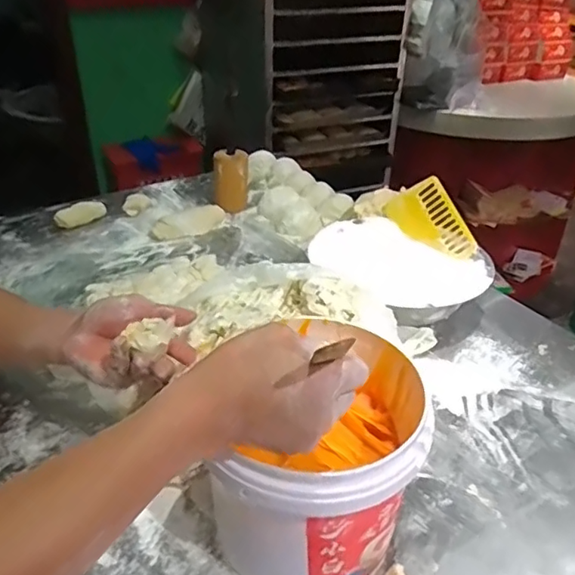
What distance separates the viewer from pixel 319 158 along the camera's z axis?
1.961 metres

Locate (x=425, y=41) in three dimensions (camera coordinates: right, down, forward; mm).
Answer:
(440, -781, 1810)

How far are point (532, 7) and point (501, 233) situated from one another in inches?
35.15

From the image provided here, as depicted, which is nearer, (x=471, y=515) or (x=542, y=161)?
(x=471, y=515)

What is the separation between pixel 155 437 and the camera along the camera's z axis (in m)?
0.357

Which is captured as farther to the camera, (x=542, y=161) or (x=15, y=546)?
(x=542, y=161)

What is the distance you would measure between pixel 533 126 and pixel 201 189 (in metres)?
1.277

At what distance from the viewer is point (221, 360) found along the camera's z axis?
1.241ft

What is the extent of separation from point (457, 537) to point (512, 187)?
183.7 cm

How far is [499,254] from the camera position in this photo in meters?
2.404

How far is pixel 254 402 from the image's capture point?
374 mm

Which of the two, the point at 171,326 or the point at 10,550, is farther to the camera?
the point at 171,326

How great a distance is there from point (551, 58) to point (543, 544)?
2260 millimetres

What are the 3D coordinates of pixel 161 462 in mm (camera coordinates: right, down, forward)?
(-81, 112, 363)

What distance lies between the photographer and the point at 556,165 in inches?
83.91

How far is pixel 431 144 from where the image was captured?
6.513ft

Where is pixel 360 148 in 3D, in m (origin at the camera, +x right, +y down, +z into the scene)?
(0.260, -0.494, 2.019)

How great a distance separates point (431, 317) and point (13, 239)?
31.82 inches

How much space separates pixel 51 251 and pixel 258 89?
0.933 m

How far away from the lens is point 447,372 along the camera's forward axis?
0.793 m

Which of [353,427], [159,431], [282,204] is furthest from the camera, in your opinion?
[282,204]

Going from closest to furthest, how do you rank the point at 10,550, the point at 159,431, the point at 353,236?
1. the point at 10,550
2. the point at 159,431
3. the point at 353,236

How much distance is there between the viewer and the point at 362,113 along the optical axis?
1931 mm
